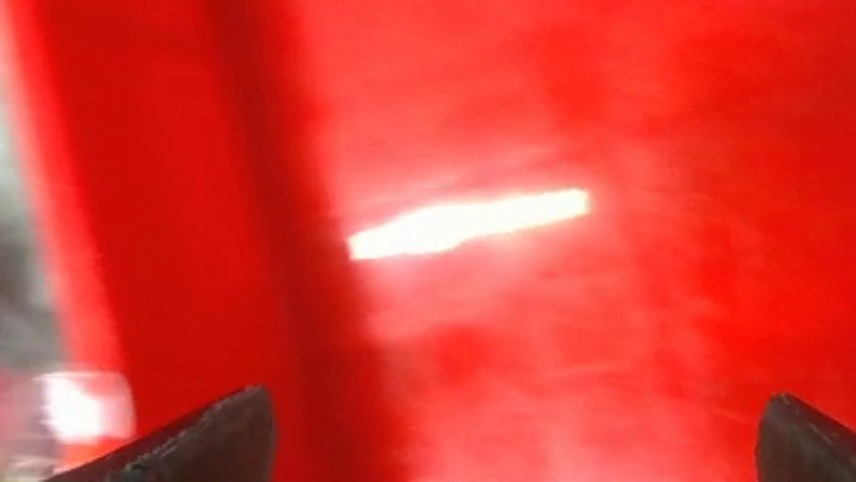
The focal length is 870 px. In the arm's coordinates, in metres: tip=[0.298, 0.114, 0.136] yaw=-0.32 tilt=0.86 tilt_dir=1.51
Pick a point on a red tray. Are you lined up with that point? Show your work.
Red tray: at (529, 124)
Going straight down, the gripper lands at: (642, 348)
Offset right in the picture ~ -0.036 m
Offset up in the picture ~ 0.069 m
Picture right, in the arm's axes = (cos(yaw), sin(yaw)) = (cos(-0.32), sin(-0.32)) = (0.949, -0.315)
Picture up, in the arm's axes = (-sin(yaw), cos(yaw)) = (0.315, 0.949)
Move = offset right * picture right + offset up * picture up = -0.036 * (0.949, -0.315) + 0.069 * (0.315, 0.949) = (-0.012, 0.077) m
New position = tip + move = (0.298, 0.114) + (-0.012, 0.077) = (0.286, 0.191) m
Length of the move = sqrt((-0.012)**2 + 0.077**2) = 0.078 m
Lined up (within 0.02 m)? 0.078 >= 0.02, so no
